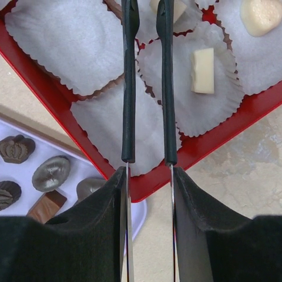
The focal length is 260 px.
How far are the tips of the gripper jaws from the paper cups at (70, 41)? (in centimetres) Format: JSON
=> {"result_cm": 13.2}
